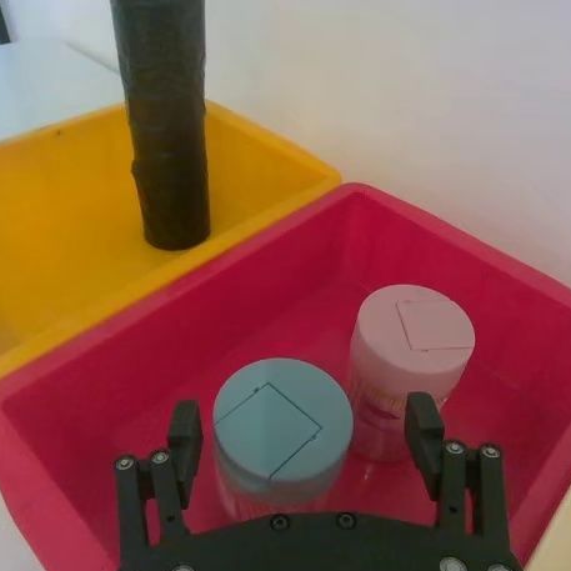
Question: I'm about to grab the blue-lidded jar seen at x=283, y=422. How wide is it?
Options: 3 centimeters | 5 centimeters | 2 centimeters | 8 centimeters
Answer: 5 centimeters

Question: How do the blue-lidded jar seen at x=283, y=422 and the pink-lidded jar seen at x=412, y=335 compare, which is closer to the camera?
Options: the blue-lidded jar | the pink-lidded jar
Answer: the blue-lidded jar

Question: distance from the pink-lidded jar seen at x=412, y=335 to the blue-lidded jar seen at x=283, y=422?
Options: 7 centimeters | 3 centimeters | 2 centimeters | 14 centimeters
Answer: 7 centimeters

